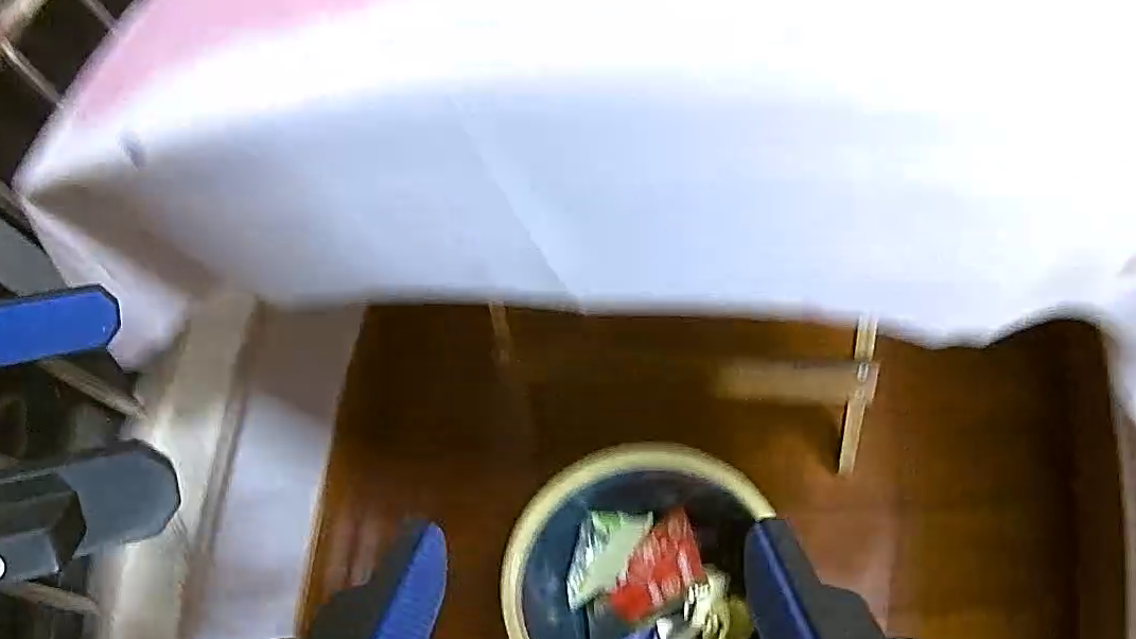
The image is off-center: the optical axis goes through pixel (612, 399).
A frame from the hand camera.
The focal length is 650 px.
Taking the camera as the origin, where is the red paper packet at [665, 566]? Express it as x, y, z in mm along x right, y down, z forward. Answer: [59, 200, 603]
